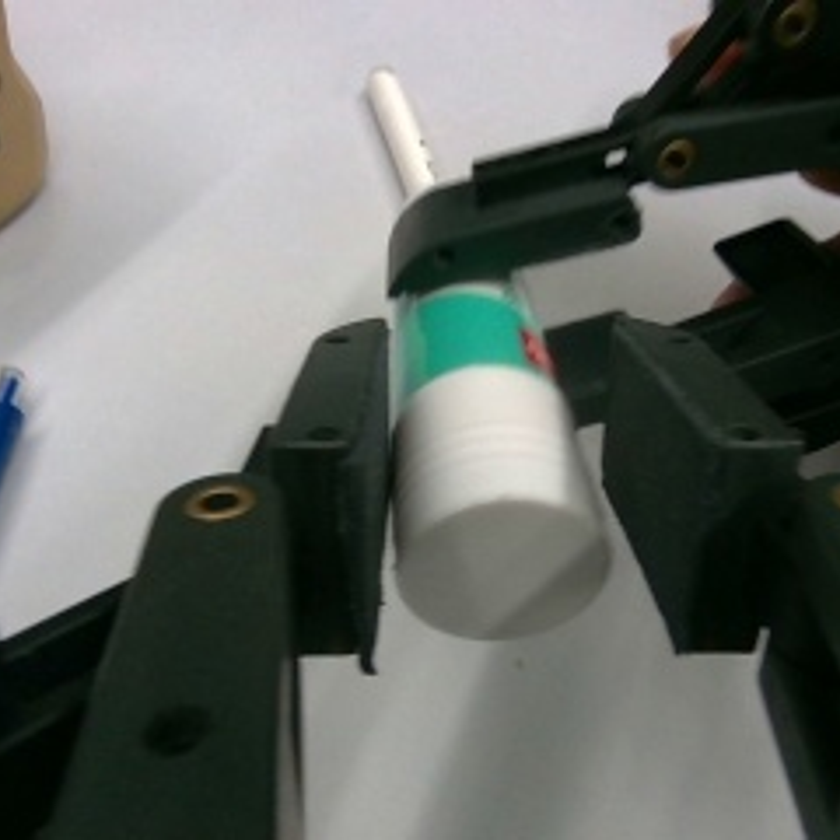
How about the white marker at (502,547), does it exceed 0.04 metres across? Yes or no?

no

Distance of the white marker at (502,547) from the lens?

0.078 metres

